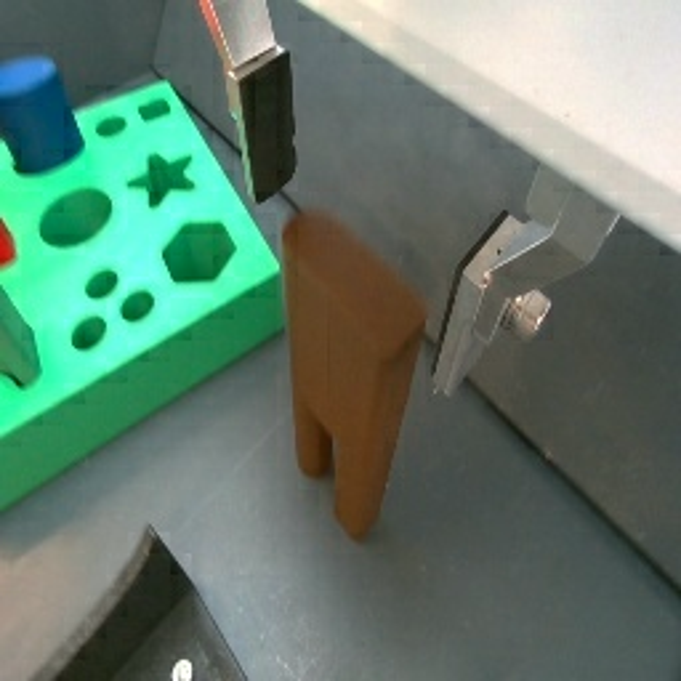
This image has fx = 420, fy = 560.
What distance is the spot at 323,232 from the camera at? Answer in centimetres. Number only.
16.3

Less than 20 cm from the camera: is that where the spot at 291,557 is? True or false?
false

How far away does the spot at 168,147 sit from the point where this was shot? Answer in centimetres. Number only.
35.4

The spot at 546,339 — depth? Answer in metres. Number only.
0.277

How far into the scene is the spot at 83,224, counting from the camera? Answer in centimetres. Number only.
34.3

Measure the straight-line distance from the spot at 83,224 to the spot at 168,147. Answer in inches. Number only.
3.4

